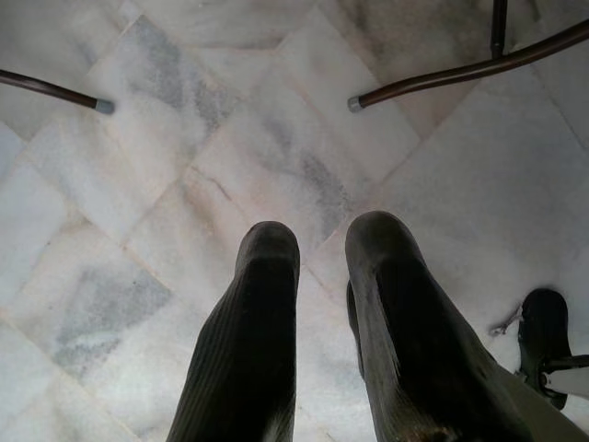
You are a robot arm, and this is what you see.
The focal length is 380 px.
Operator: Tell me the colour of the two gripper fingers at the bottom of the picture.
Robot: The gripper fingers are black.
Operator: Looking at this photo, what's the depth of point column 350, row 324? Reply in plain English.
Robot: The depth is 0.656 m.
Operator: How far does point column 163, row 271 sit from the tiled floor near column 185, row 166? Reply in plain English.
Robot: Around 0.196 m.
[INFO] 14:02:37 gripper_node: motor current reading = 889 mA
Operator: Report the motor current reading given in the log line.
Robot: 889 mA
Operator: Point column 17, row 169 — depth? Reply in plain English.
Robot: Roughly 0.724 m from the viewpoint.
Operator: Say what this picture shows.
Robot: The picture looks down past two dark gripper fingers at a marble-patterned tiled floor, with brown metal legs near the top and a dark shoe-like object at the lower right.
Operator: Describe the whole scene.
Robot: Two dark gripper fingers reach up from the bottom of the view over a floor of pale, grey-veined tiles laid diagonally. Thin brown metal legs with grey end caps come in from the upper left and upper right. A black object that looks like a shoe or foot sits at the lower right edge.
